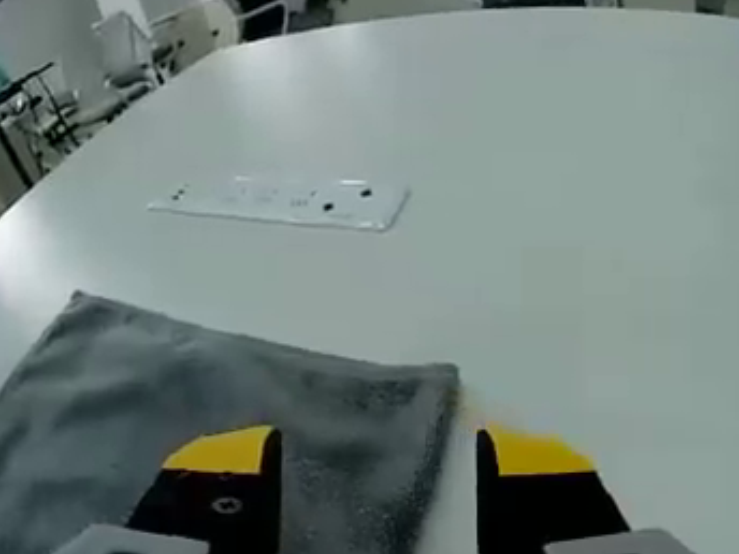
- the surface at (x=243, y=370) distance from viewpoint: 26.8 cm.
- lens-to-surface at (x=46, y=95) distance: 175.4 cm.
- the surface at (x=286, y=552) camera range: 18.2 cm.
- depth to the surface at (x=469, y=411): 21.5 cm.
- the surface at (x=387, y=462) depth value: 20.7 cm.
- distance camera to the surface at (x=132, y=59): 257.8 cm.
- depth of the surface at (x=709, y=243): 23.7 cm.
